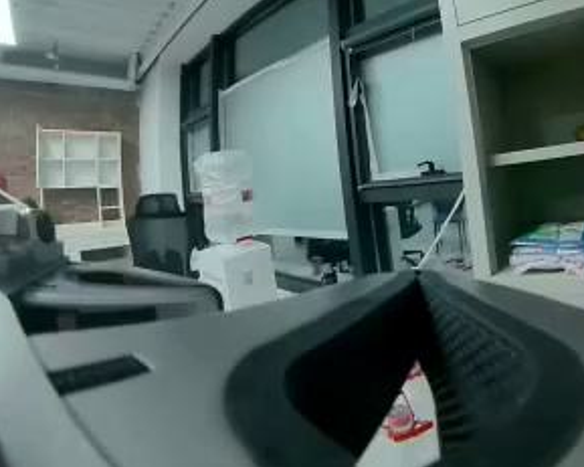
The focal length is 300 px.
Could you estimate how far the pack at (554, 245) is from the camera?
[a] 39.1 centimeters [b] 165.9 centimeters [c] 63.3 centimeters [d] 102.4 centimeters
[a]
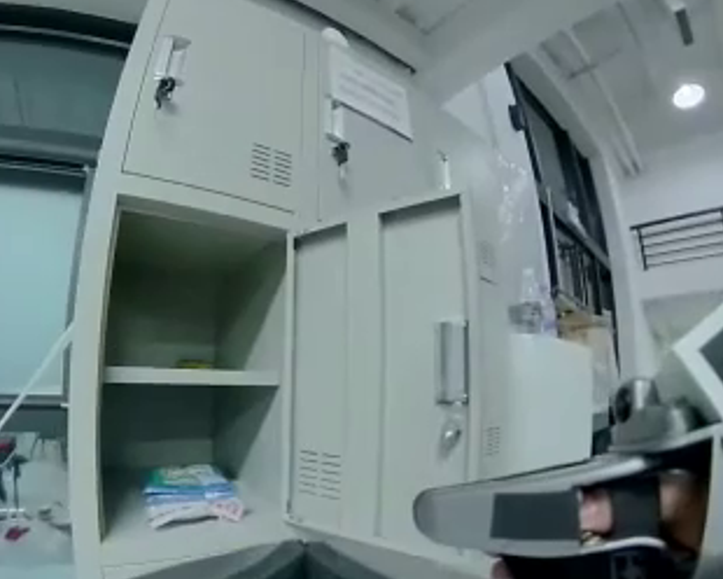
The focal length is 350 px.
Could you estimate how far the packet at (192, 493) is from the camera?
[a] 21.6 centimeters [b] 37.5 centimeters
[b]
